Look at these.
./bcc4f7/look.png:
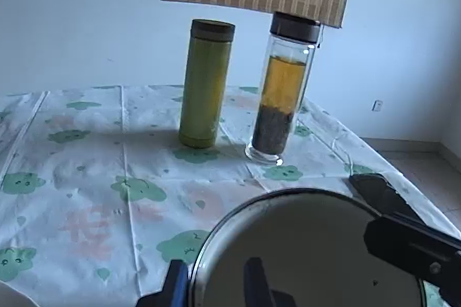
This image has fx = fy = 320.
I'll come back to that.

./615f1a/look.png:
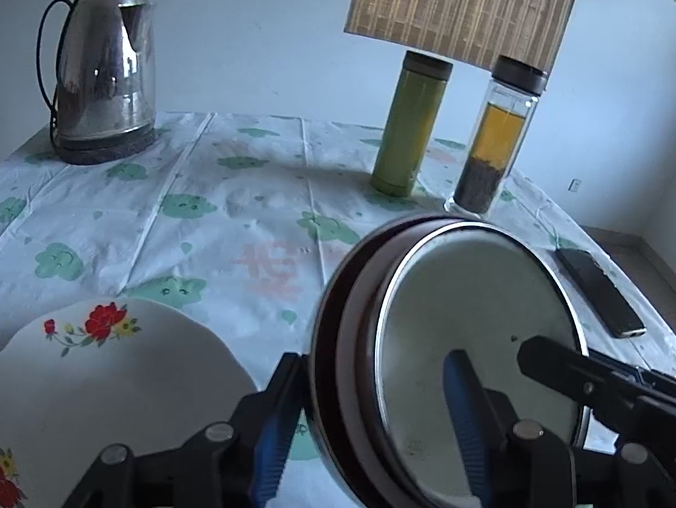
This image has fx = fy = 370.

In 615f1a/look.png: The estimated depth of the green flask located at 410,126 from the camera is 43.3 cm.
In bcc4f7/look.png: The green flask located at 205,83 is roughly 5.8 cm across.
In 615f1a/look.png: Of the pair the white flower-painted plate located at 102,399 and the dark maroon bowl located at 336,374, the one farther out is the white flower-painted plate.
